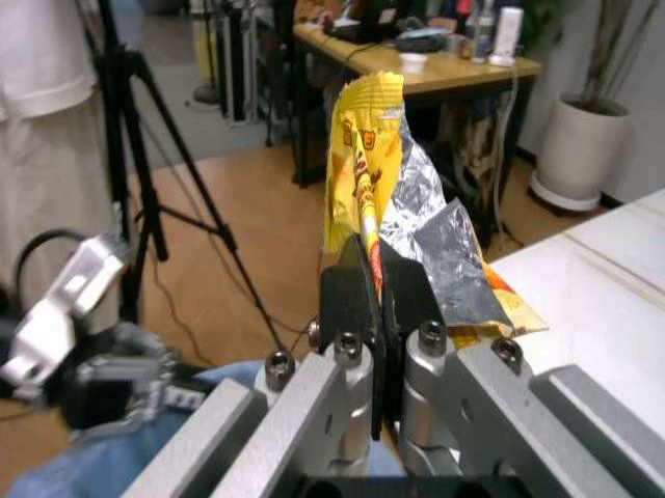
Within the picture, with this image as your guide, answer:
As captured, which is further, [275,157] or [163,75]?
[163,75]

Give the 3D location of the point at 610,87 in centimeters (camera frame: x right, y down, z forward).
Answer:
(169.7, -74.2, 199.9)

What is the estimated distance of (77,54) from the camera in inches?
23.29

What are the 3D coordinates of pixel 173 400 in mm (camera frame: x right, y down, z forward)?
(-127, 91, 275)

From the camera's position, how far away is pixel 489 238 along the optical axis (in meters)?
1.902

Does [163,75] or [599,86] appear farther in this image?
[163,75]

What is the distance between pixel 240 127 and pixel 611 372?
2.942 metres

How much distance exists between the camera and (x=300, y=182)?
2.267 meters

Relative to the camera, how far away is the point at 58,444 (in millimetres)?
1105

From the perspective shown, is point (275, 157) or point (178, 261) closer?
point (178, 261)

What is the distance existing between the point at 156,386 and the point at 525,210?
2421 millimetres

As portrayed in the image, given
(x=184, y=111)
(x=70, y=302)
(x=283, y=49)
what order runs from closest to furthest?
(x=70, y=302)
(x=283, y=49)
(x=184, y=111)

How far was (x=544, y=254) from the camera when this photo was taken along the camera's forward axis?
513mm

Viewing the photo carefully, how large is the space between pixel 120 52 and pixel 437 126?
193.9cm

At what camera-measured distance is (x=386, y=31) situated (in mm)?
1686

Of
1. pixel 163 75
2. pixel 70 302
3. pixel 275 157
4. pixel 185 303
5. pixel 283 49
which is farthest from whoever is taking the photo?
pixel 163 75

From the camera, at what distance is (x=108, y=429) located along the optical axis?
0.850ft

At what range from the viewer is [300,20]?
1974 millimetres

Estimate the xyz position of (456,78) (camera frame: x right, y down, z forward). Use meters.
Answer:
(0.493, -0.499, 1.283)

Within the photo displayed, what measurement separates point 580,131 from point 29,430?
274.3cm

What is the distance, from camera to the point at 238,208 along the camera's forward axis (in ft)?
6.902

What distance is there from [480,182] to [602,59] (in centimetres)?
81.7
